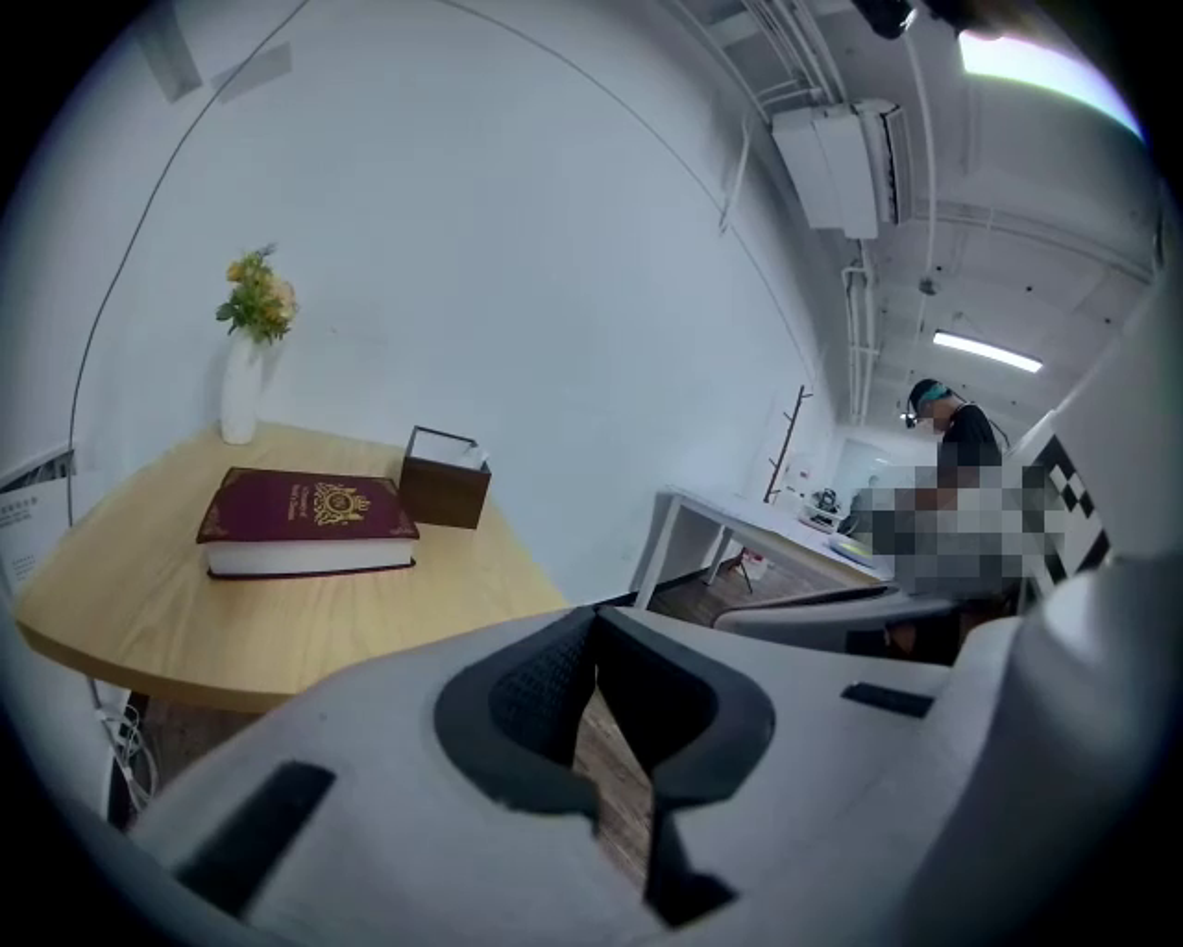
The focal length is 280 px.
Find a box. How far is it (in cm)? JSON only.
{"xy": [444, 479], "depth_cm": 36.5}
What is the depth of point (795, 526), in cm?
121.1
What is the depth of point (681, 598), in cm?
167.1
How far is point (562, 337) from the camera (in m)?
0.78
